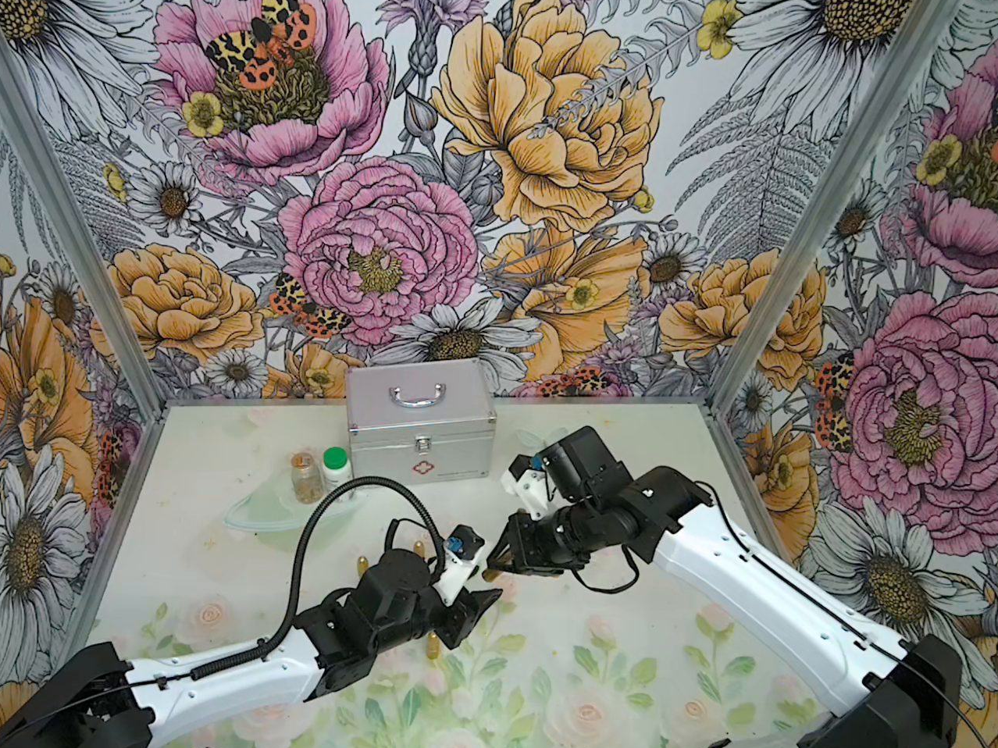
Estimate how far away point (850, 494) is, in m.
0.91
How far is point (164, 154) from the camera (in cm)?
89.0
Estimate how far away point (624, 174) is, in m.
0.92
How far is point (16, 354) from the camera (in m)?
0.85
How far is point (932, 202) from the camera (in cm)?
76.6
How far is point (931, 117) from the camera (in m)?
0.77
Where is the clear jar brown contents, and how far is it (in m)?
(305, 479), 1.038 m
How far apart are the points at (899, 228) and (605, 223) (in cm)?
39.5
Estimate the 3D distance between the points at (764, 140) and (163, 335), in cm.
106.8
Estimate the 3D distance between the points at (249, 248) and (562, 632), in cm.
81.4
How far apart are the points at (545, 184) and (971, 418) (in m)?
0.64
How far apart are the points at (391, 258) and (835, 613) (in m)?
0.82
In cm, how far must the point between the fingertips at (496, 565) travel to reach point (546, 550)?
11.2
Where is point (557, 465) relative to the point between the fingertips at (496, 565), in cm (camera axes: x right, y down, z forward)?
4.6, -13.2, -14.1
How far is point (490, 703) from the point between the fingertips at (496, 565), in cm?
22.9
